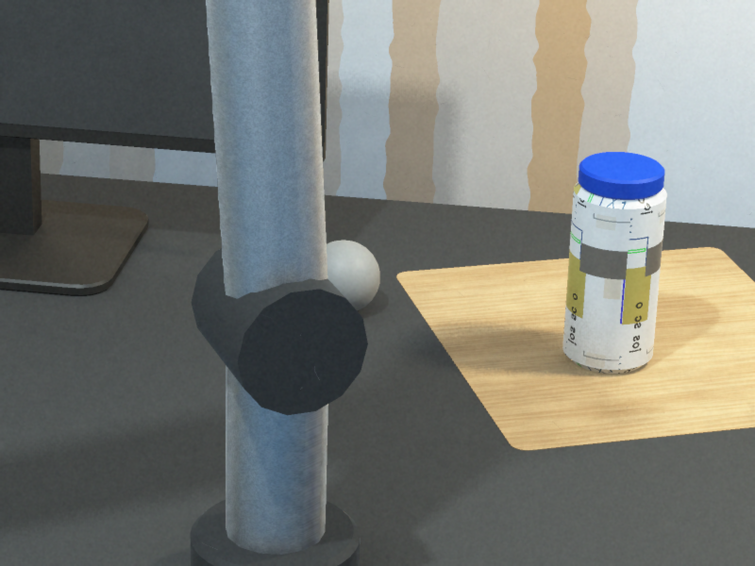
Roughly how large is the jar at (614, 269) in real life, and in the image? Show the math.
True size ≈ 16.2 cm
Endpoints: (607, 373), (623, 152)
Apparent size = sqrt((623 - 607)^2 + (373 - 152)^2) = 222 px
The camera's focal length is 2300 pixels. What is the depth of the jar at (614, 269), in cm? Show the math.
Depth = focal length * true size / apparent size = 2300 * 16.2 / 222 = 167.8 cm
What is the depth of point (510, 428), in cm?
160.9
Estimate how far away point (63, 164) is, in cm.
224.9
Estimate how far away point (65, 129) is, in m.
1.825
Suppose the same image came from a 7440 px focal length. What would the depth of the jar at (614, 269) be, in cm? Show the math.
Depth = focal length * true size / apparent size = 7440 * 16.2 / 222 = 542.9 cm
